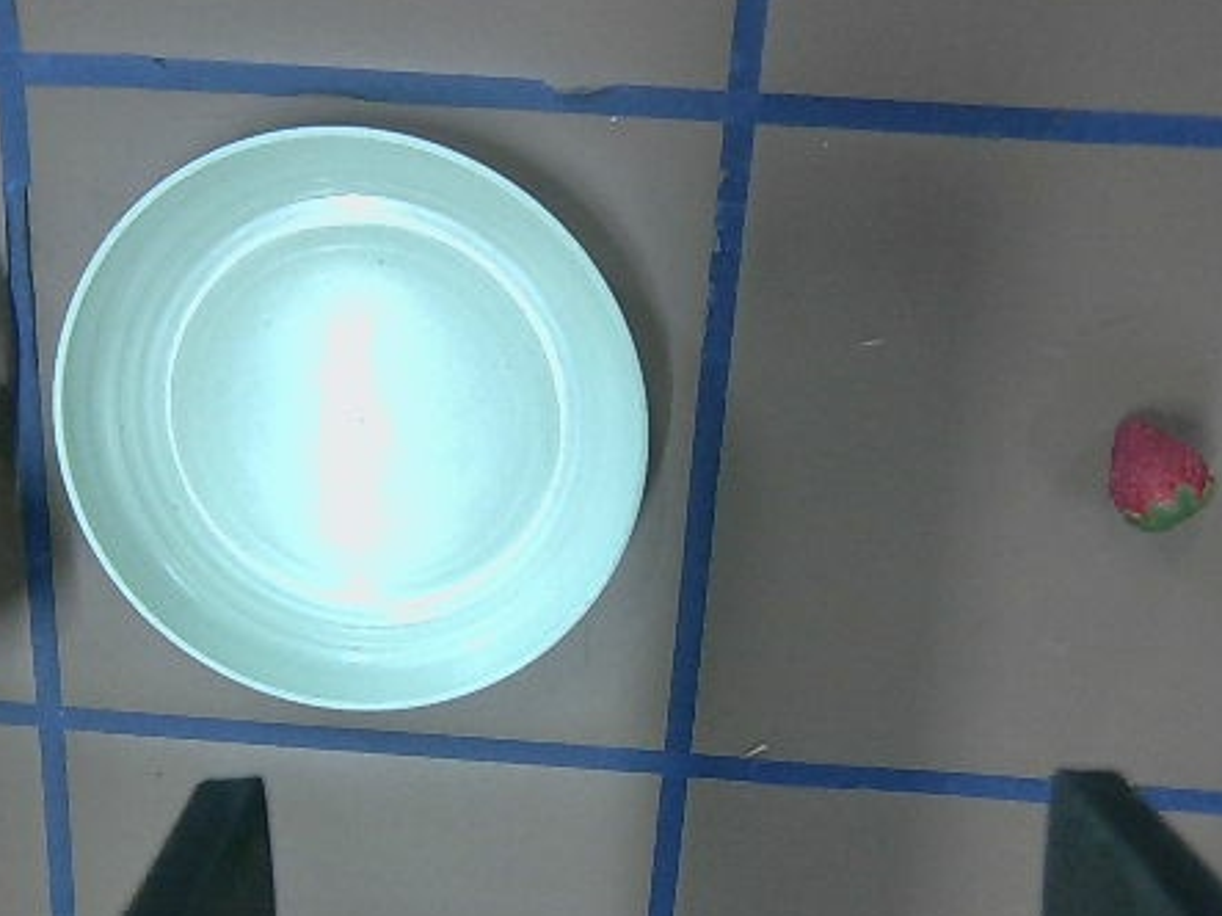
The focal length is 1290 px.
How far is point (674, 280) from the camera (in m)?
0.428
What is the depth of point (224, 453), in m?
0.445
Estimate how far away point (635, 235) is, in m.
0.424
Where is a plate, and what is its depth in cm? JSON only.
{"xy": [348, 395], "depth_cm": 43.8}
